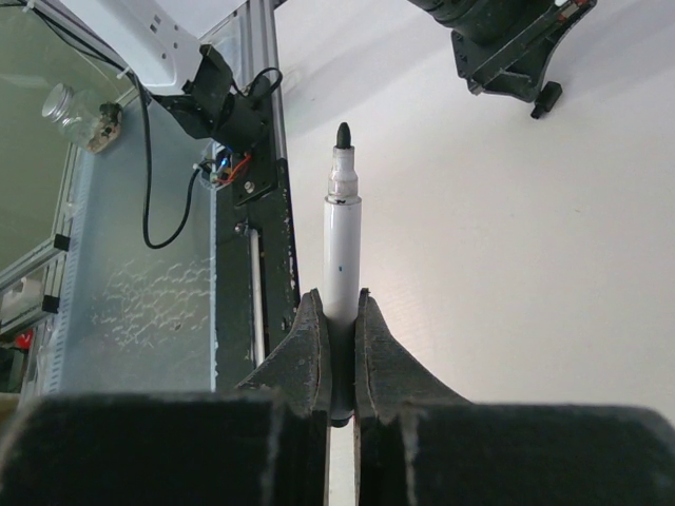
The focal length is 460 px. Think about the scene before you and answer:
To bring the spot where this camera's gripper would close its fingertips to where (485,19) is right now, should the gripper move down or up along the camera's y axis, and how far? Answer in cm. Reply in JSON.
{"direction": "up", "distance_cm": 17.4}

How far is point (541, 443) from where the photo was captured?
1.26 inches

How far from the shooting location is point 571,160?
1.213ft

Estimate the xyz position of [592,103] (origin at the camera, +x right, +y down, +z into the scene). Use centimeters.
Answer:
(21.5, -12.6, 37.4)

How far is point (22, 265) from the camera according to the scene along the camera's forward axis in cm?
87.4

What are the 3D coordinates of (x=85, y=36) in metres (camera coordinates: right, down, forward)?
(-0.422, -0.364, 0.769)

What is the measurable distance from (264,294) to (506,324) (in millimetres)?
271

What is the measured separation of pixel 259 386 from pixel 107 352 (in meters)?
0.668

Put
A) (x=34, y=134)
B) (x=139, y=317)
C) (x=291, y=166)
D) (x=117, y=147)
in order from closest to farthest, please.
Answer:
(x=291, y=166) → (x=139, y=317) → (x=117, y=147) → (x=34, y=134)

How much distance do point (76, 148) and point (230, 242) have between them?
23.85 inches

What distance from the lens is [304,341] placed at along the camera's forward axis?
0.103m

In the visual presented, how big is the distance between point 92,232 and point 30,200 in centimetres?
105.4

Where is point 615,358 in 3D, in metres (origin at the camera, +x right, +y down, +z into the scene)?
(0.192, 0.073, 0.307)

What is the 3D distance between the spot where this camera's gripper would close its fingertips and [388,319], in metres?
0.276

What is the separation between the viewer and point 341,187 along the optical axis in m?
0.101

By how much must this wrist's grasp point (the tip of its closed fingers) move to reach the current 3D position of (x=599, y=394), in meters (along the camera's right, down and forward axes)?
(0.178, 0.081, 0.156)

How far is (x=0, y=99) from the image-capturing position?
1.476 metres

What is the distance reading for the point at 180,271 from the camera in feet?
2.028

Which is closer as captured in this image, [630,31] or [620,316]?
[620,316]

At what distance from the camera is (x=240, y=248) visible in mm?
561

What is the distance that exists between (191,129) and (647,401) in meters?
0.519

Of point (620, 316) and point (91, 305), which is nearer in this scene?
point (620, 316)

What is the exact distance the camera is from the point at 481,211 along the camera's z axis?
0.401 m

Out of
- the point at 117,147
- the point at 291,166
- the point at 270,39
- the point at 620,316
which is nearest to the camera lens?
the point at 620,316

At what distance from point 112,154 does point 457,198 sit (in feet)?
2.343

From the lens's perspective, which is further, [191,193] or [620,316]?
[191,193]

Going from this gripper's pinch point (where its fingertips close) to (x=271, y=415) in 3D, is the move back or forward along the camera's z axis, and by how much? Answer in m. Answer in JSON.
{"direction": "back", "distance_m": 0.115}
